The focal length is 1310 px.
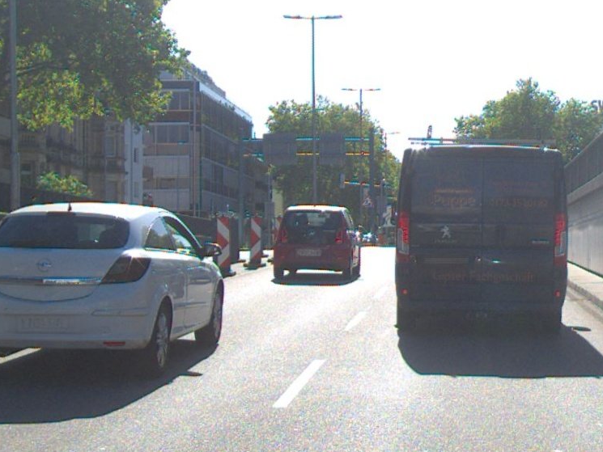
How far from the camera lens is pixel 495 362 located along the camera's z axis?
1255 centimetres

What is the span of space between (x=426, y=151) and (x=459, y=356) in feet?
8.38

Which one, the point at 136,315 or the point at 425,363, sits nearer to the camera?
the point at 136,315

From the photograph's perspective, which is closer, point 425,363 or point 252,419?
point 252,419

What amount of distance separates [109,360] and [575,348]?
5.38m

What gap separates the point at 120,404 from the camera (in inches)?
396

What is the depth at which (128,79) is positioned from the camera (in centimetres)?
6284

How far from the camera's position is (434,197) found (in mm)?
14743

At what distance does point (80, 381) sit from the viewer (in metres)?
11.2

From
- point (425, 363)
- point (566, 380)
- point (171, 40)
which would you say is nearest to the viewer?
point (566, 380)

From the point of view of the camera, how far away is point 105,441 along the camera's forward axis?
8510 millimetres

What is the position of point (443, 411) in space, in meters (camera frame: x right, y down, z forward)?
(1.06, 1.32, 9.73)

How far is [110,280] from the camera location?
34.5ft

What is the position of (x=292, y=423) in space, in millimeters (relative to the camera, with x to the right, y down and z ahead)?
(-54, 1294, 9107)

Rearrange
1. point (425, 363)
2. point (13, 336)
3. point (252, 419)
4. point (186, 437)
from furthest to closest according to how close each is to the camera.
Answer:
point (425, 363) > point (13, 336) > point (252, 419) > point (186, 437)

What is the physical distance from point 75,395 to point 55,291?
0.79 m

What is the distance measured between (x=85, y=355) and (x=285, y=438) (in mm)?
2456

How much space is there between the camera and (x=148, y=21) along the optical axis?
6213 centimetres

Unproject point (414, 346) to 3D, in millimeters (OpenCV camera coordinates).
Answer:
(1234, 1252, 14221)

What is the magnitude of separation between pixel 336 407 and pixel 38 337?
2.37 m

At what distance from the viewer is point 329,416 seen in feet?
30.7

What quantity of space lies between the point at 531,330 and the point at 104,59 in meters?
50.1
